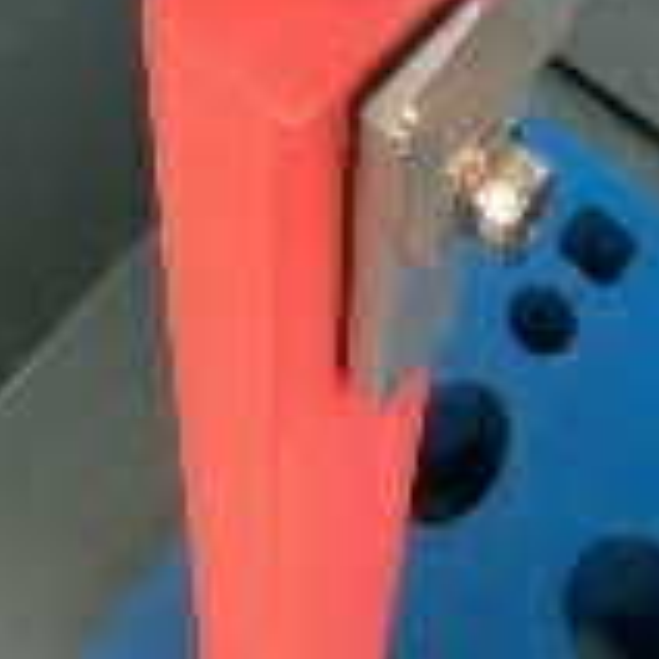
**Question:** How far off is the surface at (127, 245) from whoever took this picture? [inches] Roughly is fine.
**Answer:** Looks like 15in.

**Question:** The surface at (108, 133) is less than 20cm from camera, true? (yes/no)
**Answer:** No

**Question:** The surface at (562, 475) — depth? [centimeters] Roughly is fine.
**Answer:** 30cm.

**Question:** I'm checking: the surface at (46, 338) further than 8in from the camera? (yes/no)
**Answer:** Yes

